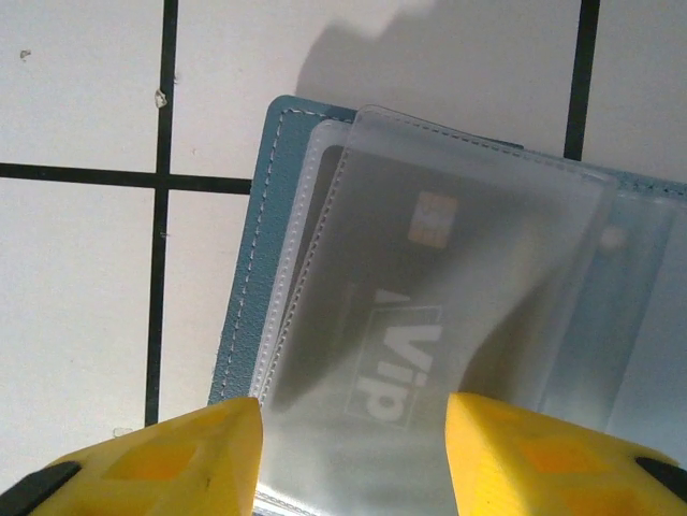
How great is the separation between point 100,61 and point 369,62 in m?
0.071

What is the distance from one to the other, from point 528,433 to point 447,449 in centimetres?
2.8

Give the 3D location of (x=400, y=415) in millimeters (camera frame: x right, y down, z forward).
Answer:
(13, 36, 99)

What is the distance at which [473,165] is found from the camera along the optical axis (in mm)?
90

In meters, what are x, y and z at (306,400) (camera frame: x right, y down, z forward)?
(-0.009, 0.033, 0.100)

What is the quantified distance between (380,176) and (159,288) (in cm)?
6.6

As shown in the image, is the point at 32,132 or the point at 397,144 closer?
the point at 397,144

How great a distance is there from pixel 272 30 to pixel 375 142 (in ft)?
0.132

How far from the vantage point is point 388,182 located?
93 mm

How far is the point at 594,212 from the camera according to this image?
90mm

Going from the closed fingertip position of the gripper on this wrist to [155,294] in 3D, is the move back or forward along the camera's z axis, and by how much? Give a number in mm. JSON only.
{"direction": "forward", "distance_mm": 20}

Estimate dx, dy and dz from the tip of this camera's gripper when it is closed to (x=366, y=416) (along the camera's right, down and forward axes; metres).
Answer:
(0.003, 0.002, 0.007)

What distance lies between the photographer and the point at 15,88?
11.5cm

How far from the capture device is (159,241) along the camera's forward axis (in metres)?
0.112

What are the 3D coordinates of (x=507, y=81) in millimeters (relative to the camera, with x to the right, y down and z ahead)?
(38, -41, 96)

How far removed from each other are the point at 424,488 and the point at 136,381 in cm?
8.0

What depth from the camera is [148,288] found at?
0.113 metres

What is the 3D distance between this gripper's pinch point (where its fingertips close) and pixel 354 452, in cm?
1.4

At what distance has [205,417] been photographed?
0.080 metres

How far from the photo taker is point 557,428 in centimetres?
7.2

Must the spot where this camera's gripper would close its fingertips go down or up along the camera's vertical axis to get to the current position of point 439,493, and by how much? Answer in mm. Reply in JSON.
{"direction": "down", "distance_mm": 21}

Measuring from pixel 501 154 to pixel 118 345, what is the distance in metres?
0.109

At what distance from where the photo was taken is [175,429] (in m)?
0.075

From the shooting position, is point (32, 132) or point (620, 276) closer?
point (620, 276)
